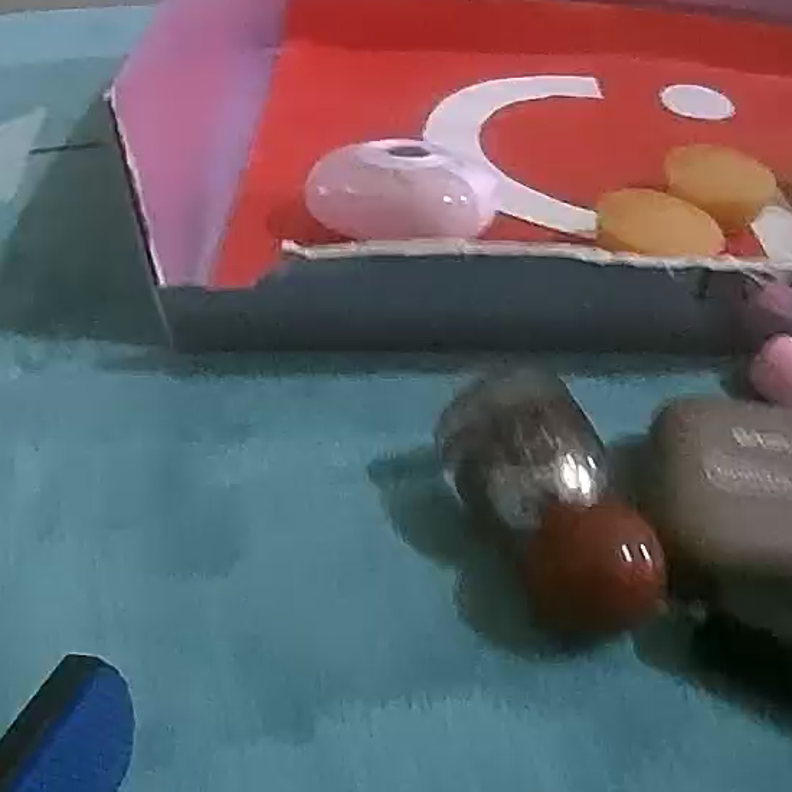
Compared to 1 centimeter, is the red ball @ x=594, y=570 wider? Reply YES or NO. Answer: YES
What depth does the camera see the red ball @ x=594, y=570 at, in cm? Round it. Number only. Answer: 16
